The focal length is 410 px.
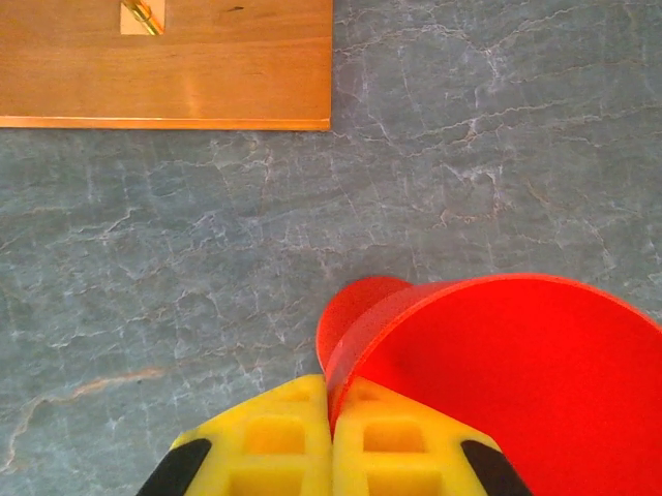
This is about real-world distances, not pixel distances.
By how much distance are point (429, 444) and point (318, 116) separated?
0.617ft

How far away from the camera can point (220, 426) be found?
69mm

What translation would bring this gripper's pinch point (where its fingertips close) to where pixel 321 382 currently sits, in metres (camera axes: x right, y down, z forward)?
(-0.003, -0.006, -0.008)

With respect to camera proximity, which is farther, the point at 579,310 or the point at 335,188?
the point at 335,188

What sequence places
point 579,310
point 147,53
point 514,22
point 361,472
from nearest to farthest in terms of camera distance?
point 361,472 → point 579,310 → point 147,53 → point 514,22

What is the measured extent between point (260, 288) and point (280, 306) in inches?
0.63

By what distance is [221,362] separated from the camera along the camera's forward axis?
0.238 meters

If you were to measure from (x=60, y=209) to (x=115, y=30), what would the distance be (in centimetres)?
10.8

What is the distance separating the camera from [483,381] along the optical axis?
4.96 inches

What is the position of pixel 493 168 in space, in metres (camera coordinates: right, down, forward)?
(0.095, -0.045, 0.241)

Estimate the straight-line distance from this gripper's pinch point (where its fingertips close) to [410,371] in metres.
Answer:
0.044

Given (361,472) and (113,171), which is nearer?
(361,472)

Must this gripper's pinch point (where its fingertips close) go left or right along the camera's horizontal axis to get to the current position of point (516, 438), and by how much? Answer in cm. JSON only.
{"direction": "right", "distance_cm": 5.5}

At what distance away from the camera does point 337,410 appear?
0.241ft

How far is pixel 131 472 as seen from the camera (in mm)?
236

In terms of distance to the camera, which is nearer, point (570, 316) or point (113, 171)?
point (570, 316)

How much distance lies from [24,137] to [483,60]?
0.921 ft

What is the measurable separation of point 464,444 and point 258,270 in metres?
0.189

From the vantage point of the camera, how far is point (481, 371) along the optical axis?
0.125m

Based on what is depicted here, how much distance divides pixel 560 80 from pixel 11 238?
0.343 meters

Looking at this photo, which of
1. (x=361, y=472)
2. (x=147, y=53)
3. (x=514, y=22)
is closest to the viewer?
(x=361, y=472)

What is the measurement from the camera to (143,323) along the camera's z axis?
0.782ft

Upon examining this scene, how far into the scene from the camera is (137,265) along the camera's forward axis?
239mm

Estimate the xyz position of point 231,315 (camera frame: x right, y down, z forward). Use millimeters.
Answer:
(-61, 42, 238)

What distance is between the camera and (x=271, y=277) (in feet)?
0.784

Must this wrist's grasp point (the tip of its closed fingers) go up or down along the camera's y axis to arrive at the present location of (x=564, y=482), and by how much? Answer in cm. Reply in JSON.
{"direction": "down", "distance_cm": 3.1}

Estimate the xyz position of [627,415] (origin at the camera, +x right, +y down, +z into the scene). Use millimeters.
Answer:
(76, 45, 104)
